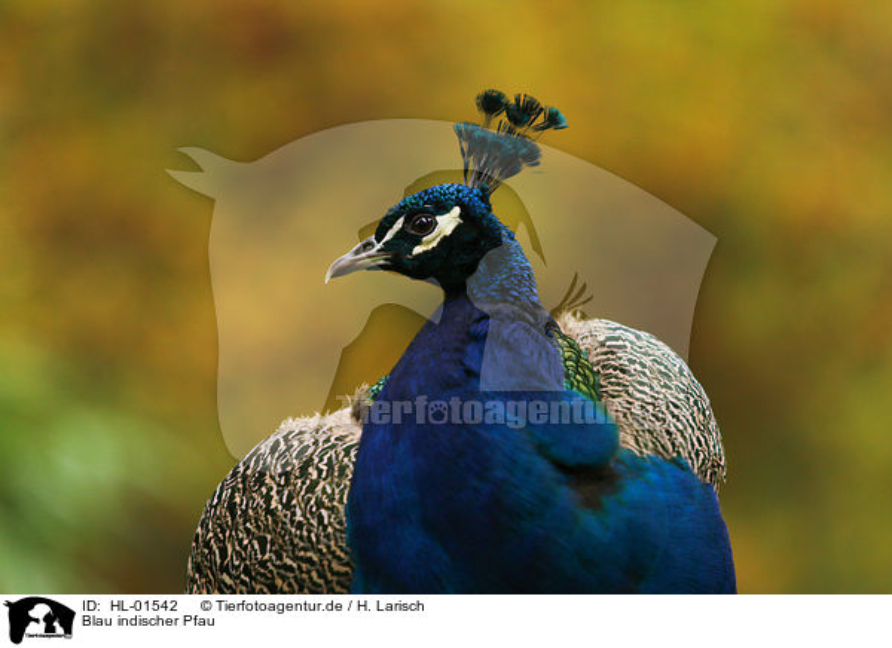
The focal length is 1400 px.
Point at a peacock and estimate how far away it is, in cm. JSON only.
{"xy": [477, 461], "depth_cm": 71.0}
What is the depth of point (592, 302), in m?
0.903
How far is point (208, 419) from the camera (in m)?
0.943
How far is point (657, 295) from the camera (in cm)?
89.6
